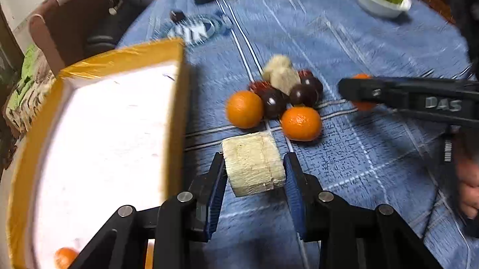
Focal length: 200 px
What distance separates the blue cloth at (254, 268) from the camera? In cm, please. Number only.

12

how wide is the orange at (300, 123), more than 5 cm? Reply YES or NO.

NO

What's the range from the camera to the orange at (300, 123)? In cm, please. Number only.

17

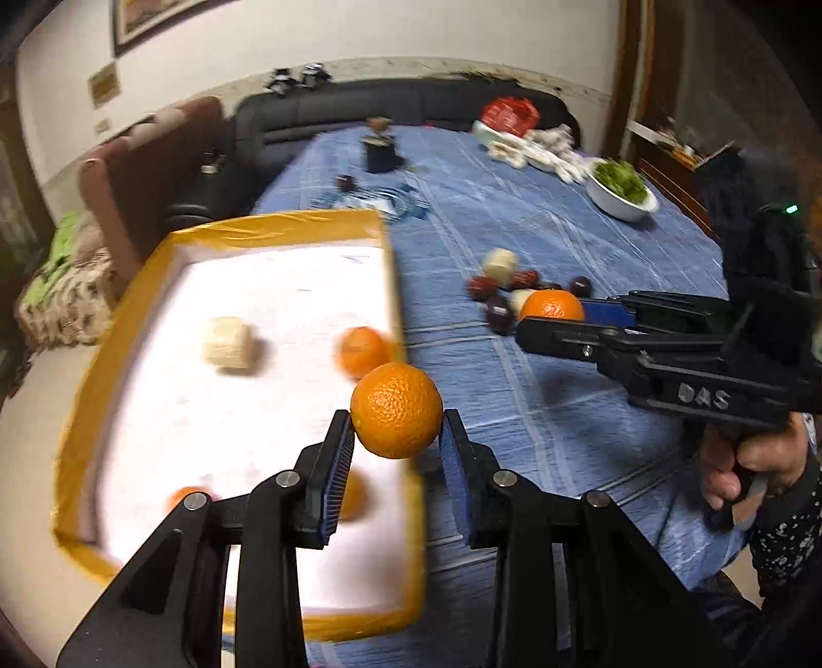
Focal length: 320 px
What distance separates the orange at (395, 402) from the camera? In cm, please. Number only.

11

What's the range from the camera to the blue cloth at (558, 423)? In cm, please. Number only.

19

